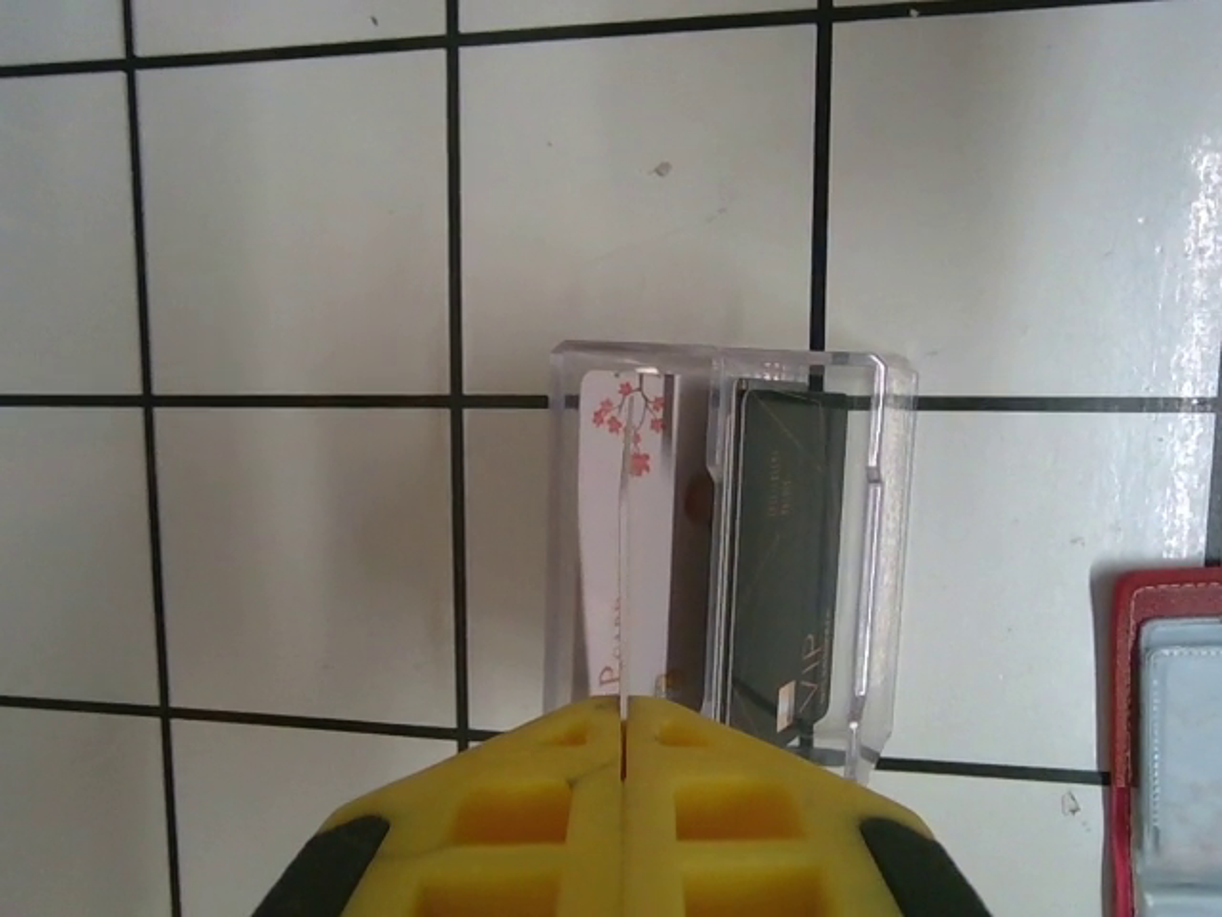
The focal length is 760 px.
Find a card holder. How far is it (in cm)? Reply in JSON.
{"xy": [732, 482], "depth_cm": 15.2}
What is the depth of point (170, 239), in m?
0.225
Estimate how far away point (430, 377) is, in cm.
21.7
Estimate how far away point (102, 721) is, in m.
0.244
